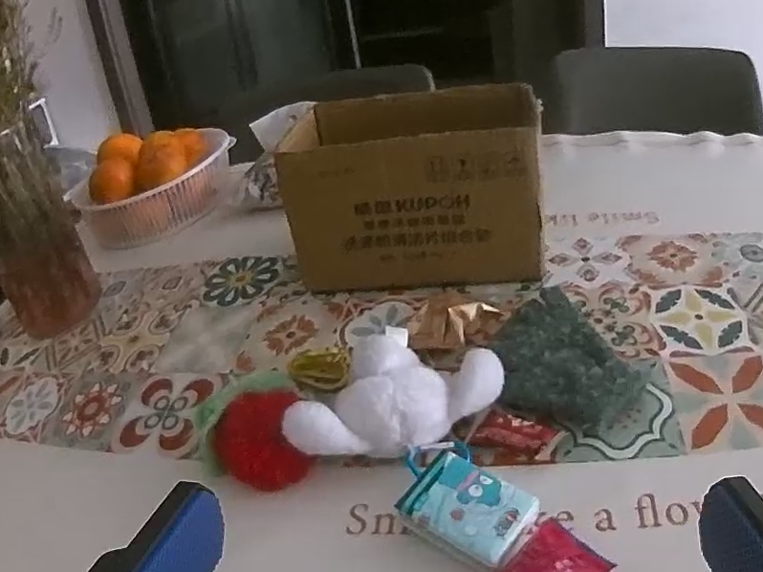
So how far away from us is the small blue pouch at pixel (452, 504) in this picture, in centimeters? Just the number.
33.5
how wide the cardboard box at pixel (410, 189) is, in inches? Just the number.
9.0
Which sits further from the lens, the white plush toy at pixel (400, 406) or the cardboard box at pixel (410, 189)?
cardboard box
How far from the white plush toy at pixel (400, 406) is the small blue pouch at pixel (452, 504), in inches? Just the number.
3.0
